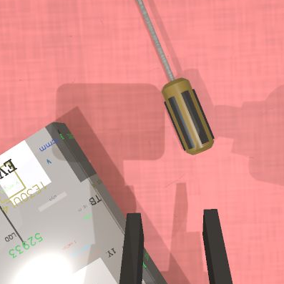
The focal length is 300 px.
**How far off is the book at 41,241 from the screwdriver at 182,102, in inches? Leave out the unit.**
5.2

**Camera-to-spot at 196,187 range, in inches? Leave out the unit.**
8.6

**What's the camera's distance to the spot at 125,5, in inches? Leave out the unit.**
8.7

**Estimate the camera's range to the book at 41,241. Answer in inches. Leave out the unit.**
8.2

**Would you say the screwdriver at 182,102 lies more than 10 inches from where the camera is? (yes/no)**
no

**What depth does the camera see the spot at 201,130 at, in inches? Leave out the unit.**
7.7

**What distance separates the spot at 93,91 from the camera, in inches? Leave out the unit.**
8.8

